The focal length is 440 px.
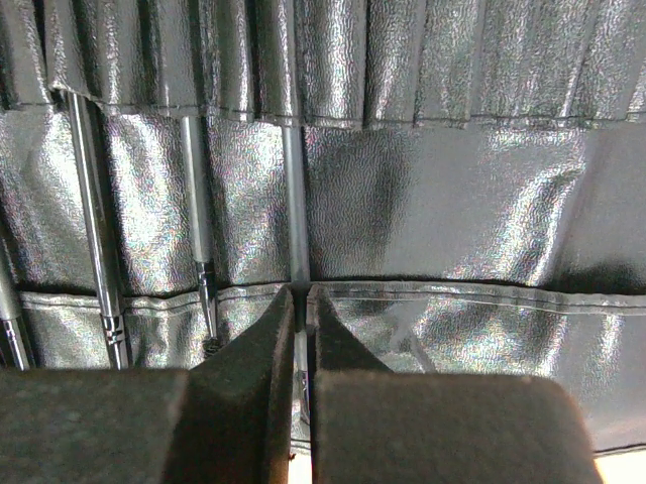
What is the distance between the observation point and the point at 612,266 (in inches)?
5.56

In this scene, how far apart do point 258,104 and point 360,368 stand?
74mm

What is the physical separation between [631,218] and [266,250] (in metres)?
0.116

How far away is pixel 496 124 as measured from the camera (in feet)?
0.390

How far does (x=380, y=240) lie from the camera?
0.137 meters

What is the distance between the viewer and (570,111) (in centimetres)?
11.5

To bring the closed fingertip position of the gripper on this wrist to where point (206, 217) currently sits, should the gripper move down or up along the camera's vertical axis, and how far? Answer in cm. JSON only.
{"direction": "up", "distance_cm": 2.6}

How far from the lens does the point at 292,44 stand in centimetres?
10.7

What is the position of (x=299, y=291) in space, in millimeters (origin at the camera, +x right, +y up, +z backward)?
(-7, -16, -137)

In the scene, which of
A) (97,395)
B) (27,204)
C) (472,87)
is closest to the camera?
(97,395)

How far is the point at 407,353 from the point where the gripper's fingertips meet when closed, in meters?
0.041

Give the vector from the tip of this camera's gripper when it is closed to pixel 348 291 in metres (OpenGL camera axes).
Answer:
(0.014, 0.003, 0.007)

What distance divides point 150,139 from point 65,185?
0.102 feet

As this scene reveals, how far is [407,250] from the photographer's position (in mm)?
139

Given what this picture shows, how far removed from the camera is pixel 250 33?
0.108 metres

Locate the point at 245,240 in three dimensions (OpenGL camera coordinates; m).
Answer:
(-0.024, 0.000, -0.137)

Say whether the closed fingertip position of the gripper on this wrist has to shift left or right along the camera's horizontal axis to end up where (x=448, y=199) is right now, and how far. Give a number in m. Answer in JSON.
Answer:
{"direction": "right", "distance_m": 0.044}

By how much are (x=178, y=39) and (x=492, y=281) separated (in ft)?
0.382

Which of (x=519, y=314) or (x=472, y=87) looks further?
(x=519, y=314)

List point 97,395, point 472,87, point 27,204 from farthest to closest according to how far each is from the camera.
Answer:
point 27,204 → point 472,87 → point 97,395

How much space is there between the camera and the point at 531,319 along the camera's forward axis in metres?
0.144

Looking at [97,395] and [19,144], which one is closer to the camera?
[97,395]

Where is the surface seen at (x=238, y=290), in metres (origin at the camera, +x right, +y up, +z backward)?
(-0.028, -0.016, -0.142)

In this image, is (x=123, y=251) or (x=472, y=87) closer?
(x=472, y=87)

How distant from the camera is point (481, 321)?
0.146m

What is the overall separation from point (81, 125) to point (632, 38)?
0.147 meters

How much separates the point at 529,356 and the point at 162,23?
0.495 ft
